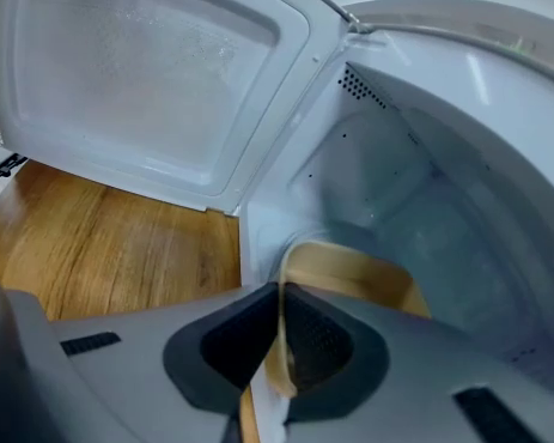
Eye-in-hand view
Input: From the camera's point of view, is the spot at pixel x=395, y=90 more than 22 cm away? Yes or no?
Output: no
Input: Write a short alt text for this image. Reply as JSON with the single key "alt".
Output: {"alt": "A gripper at a tan container inside an open white appliance above a wooden surface"}
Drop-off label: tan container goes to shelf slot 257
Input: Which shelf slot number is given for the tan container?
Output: The tan container goes to shelf slot 257.
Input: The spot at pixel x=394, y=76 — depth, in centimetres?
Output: roughly 6.9 cm
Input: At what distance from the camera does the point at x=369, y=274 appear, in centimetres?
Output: roughly 16.6 cm
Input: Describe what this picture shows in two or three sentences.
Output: A gripper with black fingertips is holding or reaching for a tan container inside a white appliance that looks like a microwave. The appliance door is swung open on the left, and a wooden surface is visible below it.
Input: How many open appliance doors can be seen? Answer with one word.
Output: One
